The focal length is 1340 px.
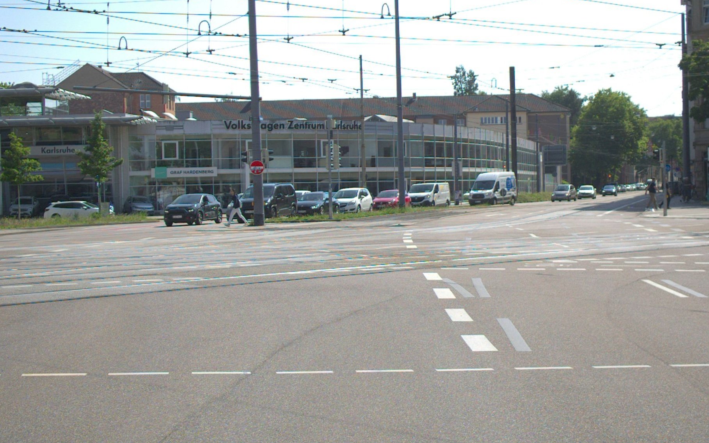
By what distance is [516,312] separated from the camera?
17.0m

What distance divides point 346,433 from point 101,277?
15.6 m

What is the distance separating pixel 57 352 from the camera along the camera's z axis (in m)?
13.0

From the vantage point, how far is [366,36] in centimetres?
3439

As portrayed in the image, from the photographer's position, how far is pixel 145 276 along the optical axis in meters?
23.5

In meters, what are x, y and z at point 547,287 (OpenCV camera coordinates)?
(2.92, 1.01, 20.29)

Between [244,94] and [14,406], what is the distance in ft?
154

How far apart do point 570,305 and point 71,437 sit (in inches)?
418

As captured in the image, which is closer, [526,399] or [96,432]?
[96,432]

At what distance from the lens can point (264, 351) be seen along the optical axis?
13.0 m

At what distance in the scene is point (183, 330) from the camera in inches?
587

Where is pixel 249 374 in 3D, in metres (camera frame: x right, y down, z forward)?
(-0.92, 1.32, 11.64)

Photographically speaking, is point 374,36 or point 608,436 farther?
point 374,36

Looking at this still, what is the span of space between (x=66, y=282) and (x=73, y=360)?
10.6 metres

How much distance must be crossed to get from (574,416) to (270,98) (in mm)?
47231

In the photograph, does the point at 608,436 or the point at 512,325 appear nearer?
the point at 608,436

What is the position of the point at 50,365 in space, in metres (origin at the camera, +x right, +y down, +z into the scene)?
(-2.71, 1.28, 11.94)

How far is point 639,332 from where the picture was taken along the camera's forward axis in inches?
580

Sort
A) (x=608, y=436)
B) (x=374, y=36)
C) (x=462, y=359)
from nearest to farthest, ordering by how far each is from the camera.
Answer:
(x=608, y=436) → (x=462, y=359) → (x=374, y=36)

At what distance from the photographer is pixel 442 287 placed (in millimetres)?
20403

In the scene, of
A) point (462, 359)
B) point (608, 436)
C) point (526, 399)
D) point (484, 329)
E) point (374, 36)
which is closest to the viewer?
point (608, 436)

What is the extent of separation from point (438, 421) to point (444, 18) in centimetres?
2359

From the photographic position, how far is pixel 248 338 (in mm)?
14179
